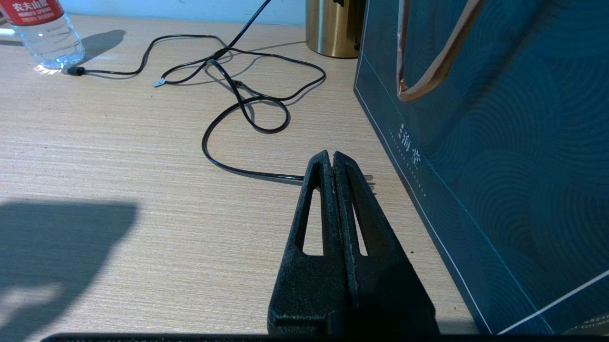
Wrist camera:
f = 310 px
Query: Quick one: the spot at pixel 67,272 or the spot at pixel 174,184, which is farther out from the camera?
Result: the spot at pixel 174,184
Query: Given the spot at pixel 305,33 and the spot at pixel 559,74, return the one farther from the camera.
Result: the spot at pixel 305,33
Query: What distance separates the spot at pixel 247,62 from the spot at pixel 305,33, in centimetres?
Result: 13.0 cm
